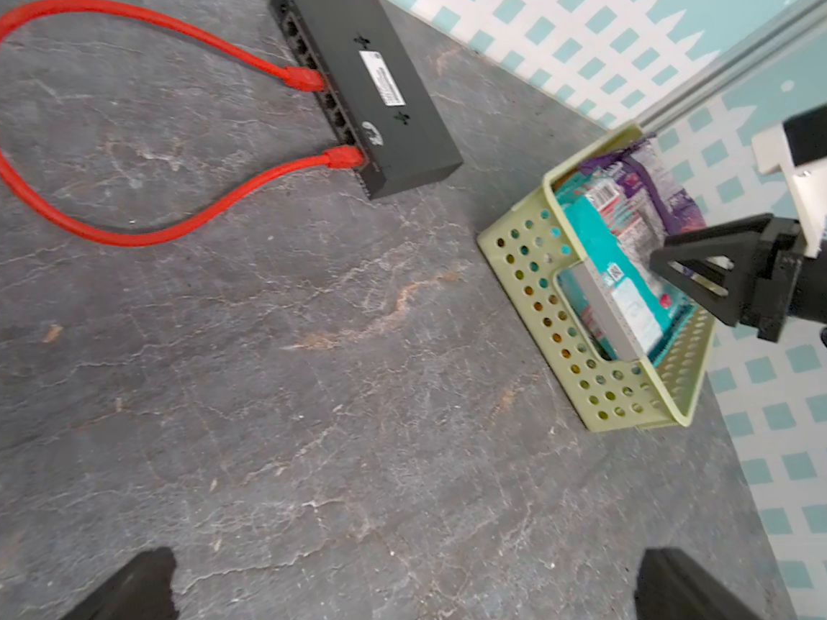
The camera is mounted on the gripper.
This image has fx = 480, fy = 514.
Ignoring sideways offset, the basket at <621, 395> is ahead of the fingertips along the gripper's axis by 25.5 centimetres.
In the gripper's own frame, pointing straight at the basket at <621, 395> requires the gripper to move down.
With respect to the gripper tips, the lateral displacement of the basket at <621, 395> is 17.7 centimetres right.
